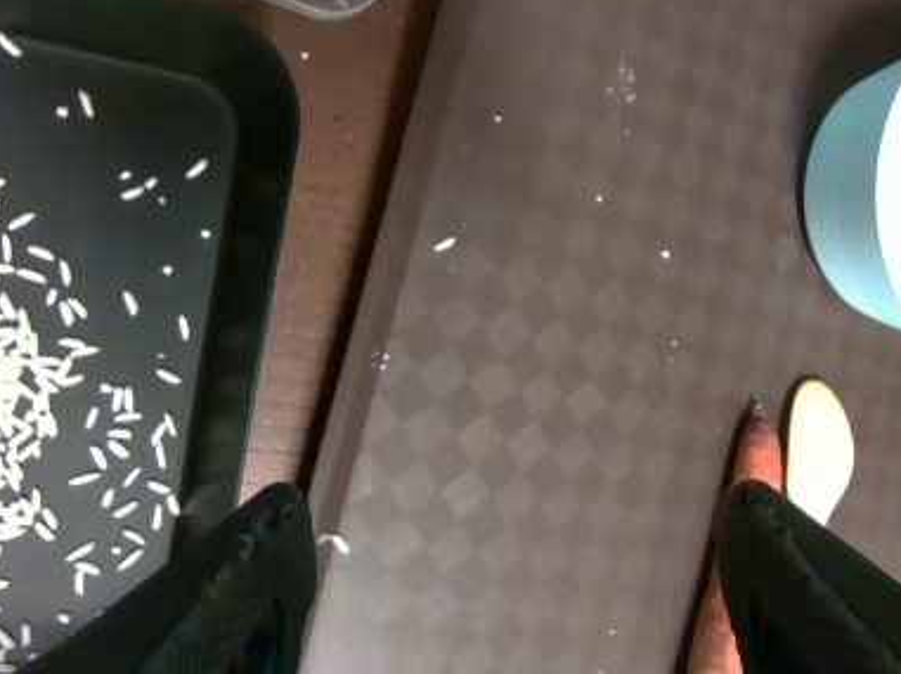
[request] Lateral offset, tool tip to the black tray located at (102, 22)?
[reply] Left: 9.6 cm.
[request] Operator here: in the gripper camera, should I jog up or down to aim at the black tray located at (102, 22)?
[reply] Up.
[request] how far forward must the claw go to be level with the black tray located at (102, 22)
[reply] 11.6 cm.
